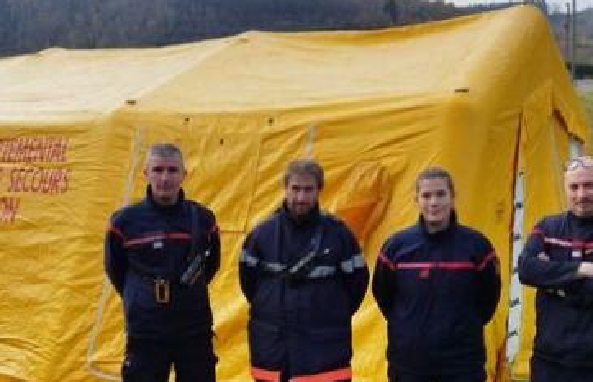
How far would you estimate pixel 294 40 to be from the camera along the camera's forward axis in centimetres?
608

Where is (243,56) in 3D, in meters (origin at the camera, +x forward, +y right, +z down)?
(5.84, -0.39, -0.98)

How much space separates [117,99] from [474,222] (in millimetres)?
2582

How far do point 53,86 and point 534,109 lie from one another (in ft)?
11.8

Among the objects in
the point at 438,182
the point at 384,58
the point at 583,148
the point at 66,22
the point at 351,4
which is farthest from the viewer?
the point at 66,22

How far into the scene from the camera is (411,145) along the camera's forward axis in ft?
14.6

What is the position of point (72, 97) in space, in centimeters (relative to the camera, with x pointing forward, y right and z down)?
(582, -163, -68)

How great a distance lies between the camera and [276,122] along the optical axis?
15.8ft

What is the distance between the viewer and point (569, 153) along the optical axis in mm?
6330

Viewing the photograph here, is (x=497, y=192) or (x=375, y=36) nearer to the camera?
(x=497, y=192)

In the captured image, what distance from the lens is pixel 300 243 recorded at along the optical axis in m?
3.46

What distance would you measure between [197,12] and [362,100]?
48466mm

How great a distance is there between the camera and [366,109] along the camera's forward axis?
15.1 ft

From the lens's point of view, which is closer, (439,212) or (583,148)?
(439,212)

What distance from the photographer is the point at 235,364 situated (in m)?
4.71

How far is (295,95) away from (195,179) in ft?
2.66

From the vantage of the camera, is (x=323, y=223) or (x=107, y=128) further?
(x=107, y=128)

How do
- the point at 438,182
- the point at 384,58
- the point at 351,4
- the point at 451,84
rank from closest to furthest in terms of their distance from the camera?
1. the point at 438,182
2. the point at 451,84
3. the point at 384,58
4. the point at 351,4

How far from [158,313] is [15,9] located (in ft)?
219

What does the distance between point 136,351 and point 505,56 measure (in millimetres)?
2827

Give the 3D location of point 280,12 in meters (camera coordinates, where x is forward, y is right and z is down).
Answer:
(46.11, -0.91, -10.29)

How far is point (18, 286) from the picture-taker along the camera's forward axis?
5366 mm

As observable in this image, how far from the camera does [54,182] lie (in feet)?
17.5
